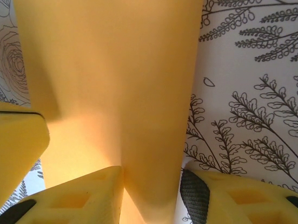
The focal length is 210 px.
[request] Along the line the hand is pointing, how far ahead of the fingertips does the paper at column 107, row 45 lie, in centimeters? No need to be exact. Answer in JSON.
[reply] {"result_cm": 1}
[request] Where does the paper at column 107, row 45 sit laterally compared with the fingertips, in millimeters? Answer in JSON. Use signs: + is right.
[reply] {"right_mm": -20}
